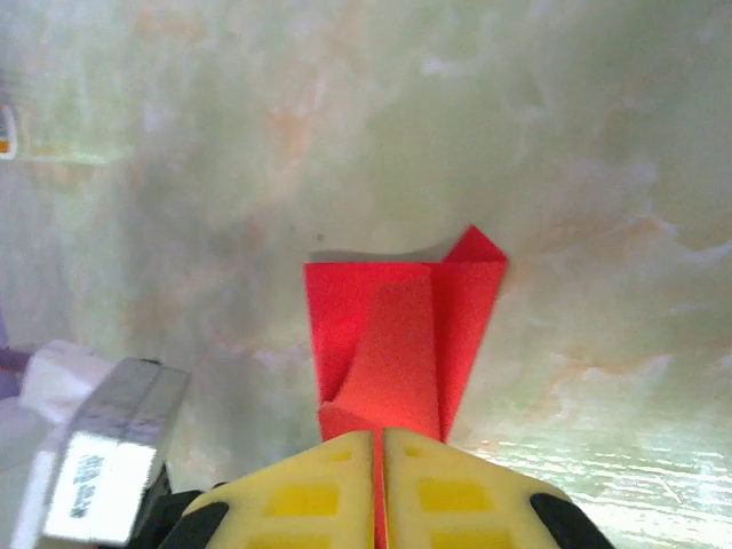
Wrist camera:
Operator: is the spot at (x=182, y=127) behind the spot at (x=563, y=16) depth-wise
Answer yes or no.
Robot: Yes.
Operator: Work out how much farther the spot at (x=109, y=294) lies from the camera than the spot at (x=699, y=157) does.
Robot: Approx. 225 millimeters.
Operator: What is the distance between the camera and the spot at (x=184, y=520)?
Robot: Approx. 60 millimeters.
